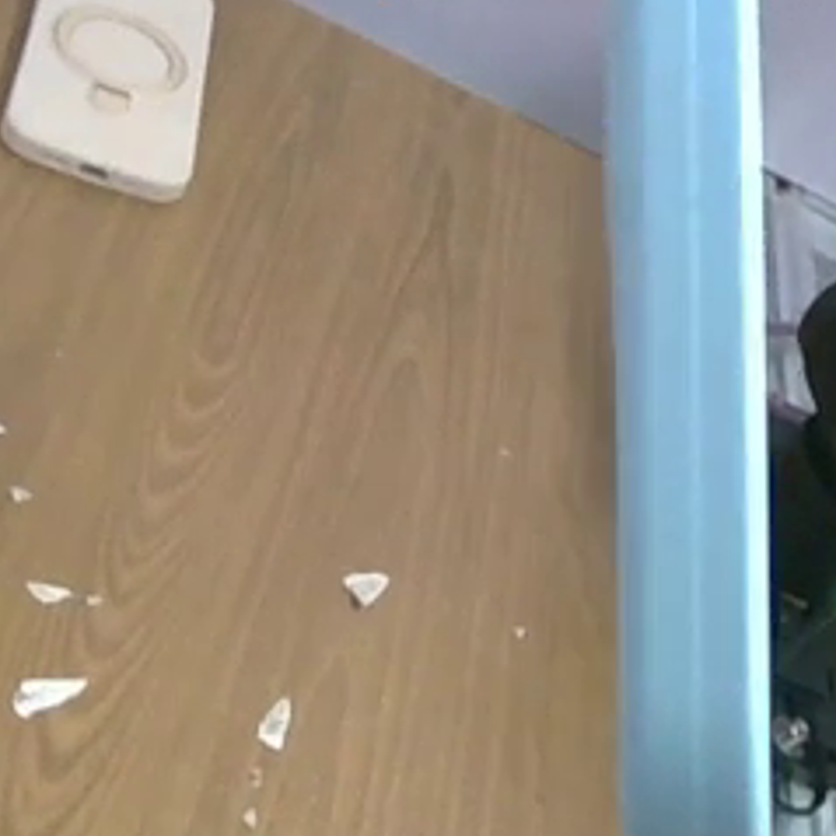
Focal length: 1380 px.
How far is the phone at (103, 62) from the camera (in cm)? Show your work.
Physical size: about 7.3 cm
Edges: (27, 38), (201, 93)
Apparent size = sqrt((201 - 27)^2 + (93 - 38)^2) = 182 px
Depth = focal length * physical size / apparent size = 1380 * 7.3 / 182 = 55.4 cm
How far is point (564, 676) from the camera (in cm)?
48.7
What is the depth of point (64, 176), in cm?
53.3
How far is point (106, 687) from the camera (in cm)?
40.2
